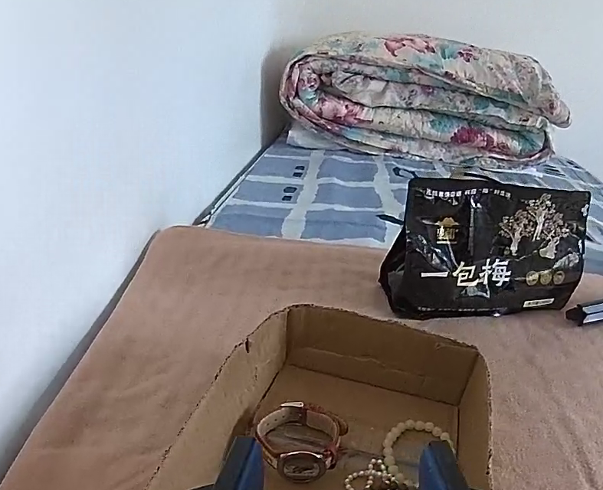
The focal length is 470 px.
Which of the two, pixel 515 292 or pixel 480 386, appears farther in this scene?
pixel 515 292

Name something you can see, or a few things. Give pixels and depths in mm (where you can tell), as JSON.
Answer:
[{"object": "box", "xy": [479, 384], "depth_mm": 314}, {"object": "watch", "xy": [299, 442]}]

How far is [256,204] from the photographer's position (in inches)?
32.34

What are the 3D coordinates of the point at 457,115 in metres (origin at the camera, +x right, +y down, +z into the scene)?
(0.392, -0.347, 1.147)

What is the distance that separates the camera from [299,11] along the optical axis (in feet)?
4.737

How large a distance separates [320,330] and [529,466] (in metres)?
0.201

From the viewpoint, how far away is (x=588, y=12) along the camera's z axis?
1.317 metres

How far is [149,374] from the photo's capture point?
15.15 inches

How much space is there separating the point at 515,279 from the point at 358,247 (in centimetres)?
20.9

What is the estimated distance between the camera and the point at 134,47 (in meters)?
0.474

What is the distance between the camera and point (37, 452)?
28.7cm

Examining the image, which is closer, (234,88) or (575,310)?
(575,310)

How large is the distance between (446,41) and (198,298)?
96.0 centimetres

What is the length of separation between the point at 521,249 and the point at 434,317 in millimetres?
124

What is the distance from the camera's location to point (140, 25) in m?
0.477

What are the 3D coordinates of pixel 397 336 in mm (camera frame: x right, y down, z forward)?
(75, 71, 359)

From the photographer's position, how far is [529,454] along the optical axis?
0.312 metres
